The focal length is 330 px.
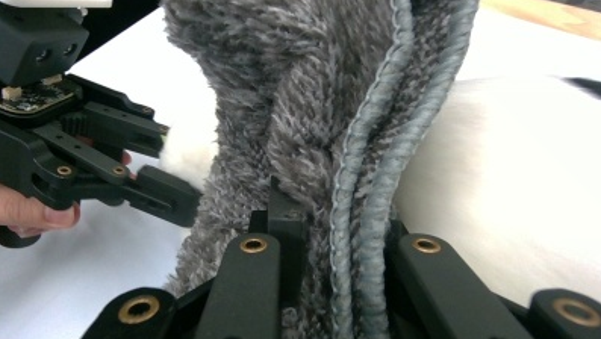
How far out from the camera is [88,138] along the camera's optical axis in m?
0.191

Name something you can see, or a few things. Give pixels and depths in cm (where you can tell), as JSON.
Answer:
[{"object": "grey garment", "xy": [291, 106], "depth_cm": 8.6}, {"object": "white plush", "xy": [503, 167]}]

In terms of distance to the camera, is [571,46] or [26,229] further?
[571,46]

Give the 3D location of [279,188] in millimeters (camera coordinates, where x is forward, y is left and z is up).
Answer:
(89, 6, -5)

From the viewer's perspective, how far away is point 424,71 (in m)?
0.074

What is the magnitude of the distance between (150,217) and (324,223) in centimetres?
22.3

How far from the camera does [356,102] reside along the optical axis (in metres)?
0.082

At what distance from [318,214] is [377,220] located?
0.016 meters

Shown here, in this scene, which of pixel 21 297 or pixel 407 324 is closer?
pixel 407 324

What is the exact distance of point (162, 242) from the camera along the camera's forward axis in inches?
9.75

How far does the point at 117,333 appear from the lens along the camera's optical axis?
0.166ft

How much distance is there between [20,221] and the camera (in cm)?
16.5

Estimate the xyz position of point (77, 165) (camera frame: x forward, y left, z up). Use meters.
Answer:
(0.152, 0.105, 0.002)

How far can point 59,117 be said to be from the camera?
0.561 ft

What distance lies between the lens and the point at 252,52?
0.090 metres

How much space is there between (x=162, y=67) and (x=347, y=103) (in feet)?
1.119

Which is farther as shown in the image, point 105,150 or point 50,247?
point 50,247
